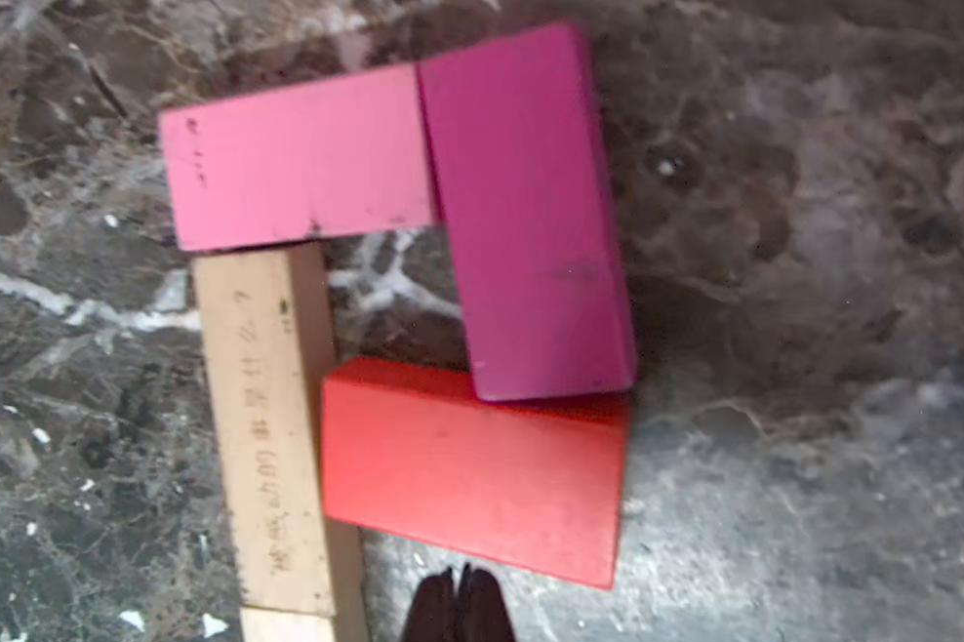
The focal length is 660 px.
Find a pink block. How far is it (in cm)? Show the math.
Location: (512, 123)
Opposite edges: (448, 230), (611, 203)
Size in pixels = sqrt((611 - 448)^2 + (230 - 203)^2) = 165 px
Actual size ≈ 2.9 cm
Distance = focal length * actual size / size in pixels = 660 * 2.9 / 165 = 11.6 cm
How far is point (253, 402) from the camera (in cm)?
14.2
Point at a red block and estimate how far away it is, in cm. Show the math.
Location: (493, 481)
Opposite edges: (323, 448), (621, 493)
Size in pixels = sqrt((621 - 323)^2 + (493 - 448)^2) = 301 px
Actual size ≈ 5.9 cm
Distance = focal length * actual size / size in pixels = 660 * 5.9 / 301 = 12.9 cm
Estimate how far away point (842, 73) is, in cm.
11.0
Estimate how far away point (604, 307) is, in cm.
11.3
